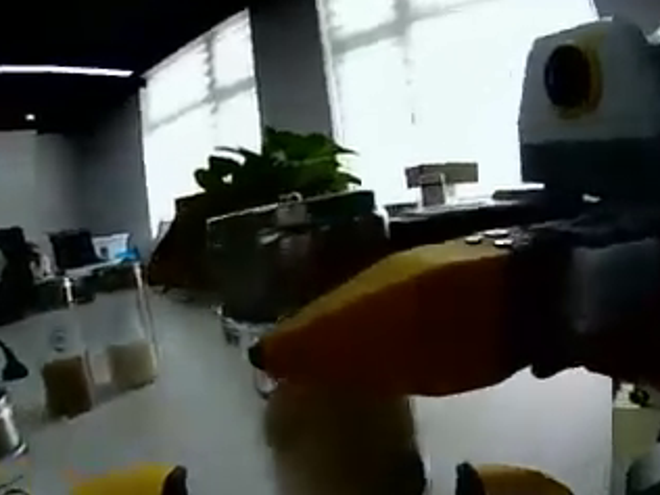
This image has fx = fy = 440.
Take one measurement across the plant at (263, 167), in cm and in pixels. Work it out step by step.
Physical size ~ 36.5 cm
Opposite edges: (197, 180), (349, 151)
Size in pixels = sqrt((349 - 197)**2 + (180 - 151)**2) = 155 px
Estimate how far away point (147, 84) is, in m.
3.929
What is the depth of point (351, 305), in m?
0.072
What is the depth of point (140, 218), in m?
4.230
